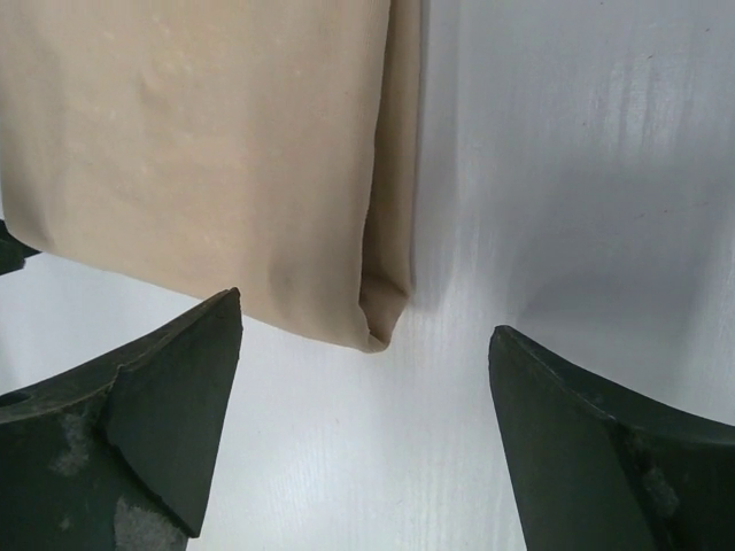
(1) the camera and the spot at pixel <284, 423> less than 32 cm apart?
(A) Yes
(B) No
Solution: A
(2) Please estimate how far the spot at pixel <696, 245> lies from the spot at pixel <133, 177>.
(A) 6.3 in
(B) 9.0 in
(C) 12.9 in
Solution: B
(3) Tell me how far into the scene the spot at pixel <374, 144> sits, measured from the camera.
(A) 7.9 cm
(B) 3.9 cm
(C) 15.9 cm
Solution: C
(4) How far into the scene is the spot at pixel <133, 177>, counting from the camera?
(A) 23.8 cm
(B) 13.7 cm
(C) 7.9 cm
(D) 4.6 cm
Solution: A
